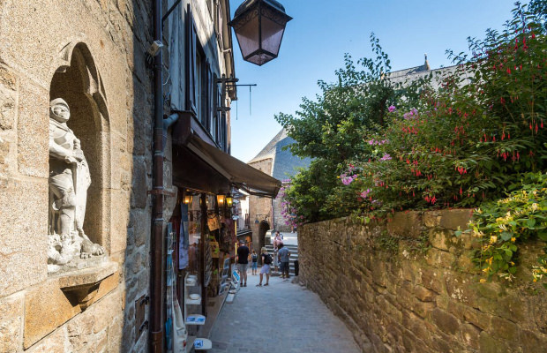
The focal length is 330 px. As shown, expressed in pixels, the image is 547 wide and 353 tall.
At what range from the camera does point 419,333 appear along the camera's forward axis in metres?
3.00

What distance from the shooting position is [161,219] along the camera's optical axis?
301cm

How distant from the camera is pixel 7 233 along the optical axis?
3.84 feet

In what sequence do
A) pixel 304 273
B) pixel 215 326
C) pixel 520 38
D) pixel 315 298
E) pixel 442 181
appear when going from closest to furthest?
pixel 520 38, pixel 442 181, pixel 215 326, pixel 315 298, pixel 304 273

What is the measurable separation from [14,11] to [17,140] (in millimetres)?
472

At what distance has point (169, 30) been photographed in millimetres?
3846

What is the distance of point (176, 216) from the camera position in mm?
4754

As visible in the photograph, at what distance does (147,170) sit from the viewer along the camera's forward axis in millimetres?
2883

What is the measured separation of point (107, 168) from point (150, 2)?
6.18 feet

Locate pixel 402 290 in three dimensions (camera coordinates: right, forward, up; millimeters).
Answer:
(1324, 3377, -1170)

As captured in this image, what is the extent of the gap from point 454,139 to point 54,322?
3.03 meters

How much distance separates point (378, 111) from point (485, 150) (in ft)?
20.1

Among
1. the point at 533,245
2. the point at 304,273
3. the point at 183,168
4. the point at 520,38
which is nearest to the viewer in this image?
the point at 533,245

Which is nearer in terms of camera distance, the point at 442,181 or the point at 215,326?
the point at 442,181

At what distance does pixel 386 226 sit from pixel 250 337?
3030 mm

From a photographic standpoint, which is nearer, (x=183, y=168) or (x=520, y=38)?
(x=520, y=38)

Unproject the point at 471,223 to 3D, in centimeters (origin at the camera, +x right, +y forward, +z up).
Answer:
(126, 209, -30)

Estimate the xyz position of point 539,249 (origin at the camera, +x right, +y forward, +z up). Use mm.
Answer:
(1430, 1772, -391)

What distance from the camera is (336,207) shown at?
6742 mm

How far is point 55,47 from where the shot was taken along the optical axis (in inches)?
57.5

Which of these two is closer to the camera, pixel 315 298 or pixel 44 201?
pixel 44 201

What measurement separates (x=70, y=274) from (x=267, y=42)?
2.97 meters

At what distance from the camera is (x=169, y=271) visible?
3332 mm
